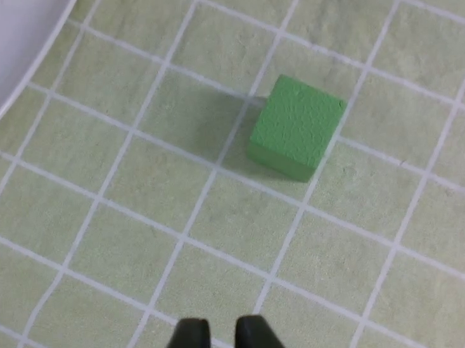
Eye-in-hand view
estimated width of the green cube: 3.4 cm
